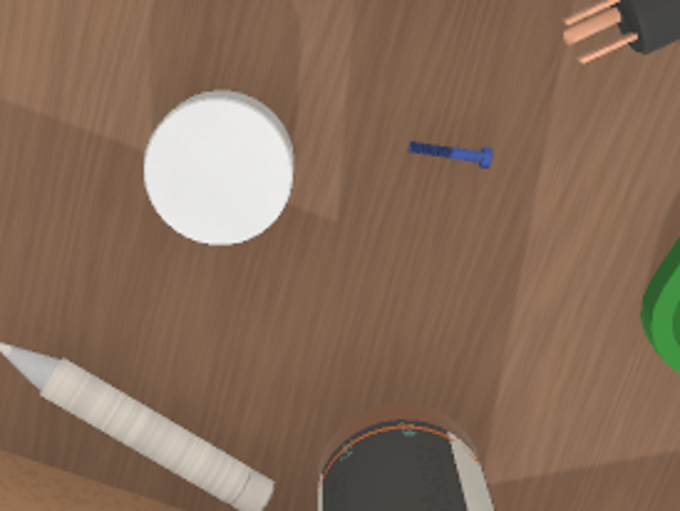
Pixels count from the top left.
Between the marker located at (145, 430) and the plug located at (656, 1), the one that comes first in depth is the plug.
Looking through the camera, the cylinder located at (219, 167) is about 353 mm away.
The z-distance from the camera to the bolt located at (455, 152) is 368 mm.
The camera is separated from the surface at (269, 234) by 380 mm.
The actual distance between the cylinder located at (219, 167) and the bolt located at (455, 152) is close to 79 mm.
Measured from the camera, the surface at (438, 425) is 384 mm away.
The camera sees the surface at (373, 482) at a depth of 342 mm.
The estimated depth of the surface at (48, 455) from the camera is 400 mm.
